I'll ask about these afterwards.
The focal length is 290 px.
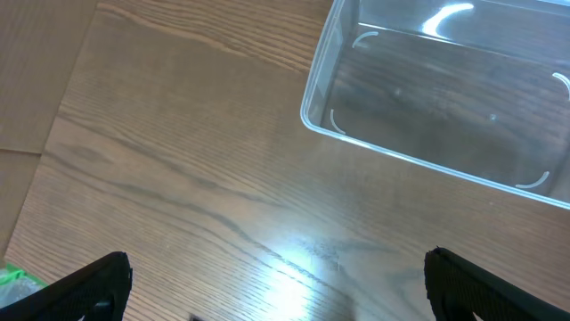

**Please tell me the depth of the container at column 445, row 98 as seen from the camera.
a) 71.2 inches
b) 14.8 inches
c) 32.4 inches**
b) 14.8 inches

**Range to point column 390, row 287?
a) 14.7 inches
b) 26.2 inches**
a) 14.7 inches

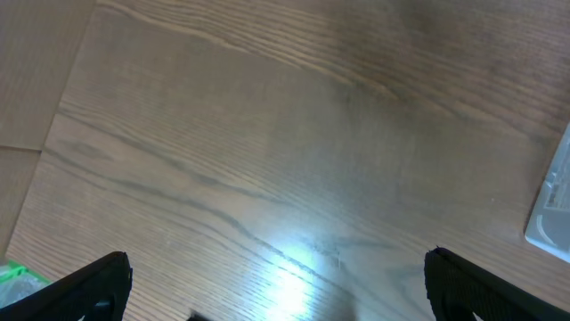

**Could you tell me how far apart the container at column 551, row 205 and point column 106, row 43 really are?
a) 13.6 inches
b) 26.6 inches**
b) 26.6 inches

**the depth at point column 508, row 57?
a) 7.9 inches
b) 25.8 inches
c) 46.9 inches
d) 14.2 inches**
d) 14.2 inches

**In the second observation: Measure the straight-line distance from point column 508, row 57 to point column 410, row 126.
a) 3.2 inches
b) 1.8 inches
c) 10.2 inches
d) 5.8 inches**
d) 5.8 inches

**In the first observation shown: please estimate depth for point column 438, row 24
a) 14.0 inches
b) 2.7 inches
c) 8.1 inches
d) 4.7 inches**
a) 14.0 inches

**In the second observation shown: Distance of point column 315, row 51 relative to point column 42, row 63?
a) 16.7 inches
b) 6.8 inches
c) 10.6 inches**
a) 16.7 inches

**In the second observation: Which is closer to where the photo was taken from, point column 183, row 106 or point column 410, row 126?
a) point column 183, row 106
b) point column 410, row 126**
b) point column 410, row 126

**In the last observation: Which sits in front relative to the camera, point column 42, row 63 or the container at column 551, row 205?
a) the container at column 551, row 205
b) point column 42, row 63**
a) the container at column 551, row 205

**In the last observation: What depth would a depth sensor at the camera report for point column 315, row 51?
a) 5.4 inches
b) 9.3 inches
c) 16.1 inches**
c) 16.1 inches

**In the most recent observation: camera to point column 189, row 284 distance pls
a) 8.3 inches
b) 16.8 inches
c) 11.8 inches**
b) 16.8 inches

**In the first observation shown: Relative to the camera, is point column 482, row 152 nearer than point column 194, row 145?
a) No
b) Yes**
b) Yes

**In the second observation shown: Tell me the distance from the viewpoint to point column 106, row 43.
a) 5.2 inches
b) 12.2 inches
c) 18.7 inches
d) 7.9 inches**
c) 18.7 inches

